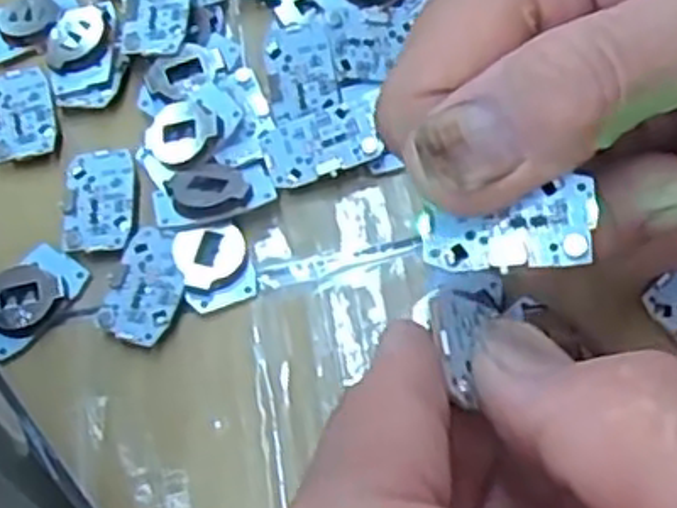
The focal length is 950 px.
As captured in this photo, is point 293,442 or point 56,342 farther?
point 56,342

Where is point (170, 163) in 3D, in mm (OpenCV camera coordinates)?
(-43, -23, 250)

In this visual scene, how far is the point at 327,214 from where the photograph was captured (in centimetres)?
24.3

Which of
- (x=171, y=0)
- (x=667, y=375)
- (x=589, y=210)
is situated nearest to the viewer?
(x=667, y=375)

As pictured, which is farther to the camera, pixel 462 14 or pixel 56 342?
pixel 56 342

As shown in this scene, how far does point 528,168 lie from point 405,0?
116 millimetres

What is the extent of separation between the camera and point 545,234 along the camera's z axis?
0.533 ft

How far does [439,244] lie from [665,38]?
0.166 feet

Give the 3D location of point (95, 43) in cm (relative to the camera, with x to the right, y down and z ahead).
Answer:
(-6.5, -5.7, 26.6)

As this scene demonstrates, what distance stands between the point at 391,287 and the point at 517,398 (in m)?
0.099

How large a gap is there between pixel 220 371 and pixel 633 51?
0.121 m

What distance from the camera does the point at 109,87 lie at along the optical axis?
0.867 feet

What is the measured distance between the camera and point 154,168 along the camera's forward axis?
25.3 cm

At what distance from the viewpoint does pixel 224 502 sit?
0.683 feet

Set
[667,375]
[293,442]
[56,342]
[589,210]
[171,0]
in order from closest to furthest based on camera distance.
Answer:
[667,375] → [589,210] → [293,442] → [56,342] → [171,0]

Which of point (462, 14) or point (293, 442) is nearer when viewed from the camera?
point (462, 14)

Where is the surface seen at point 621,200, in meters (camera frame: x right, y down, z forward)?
(0.052, -0.010, 0.174)

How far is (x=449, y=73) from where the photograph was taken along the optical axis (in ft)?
0.569

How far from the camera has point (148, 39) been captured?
266 millimetres

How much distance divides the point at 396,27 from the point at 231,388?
0.344 feet

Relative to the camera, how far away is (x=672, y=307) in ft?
0.696

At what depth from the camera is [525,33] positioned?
0.565ft

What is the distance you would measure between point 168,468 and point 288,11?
0.130 metres
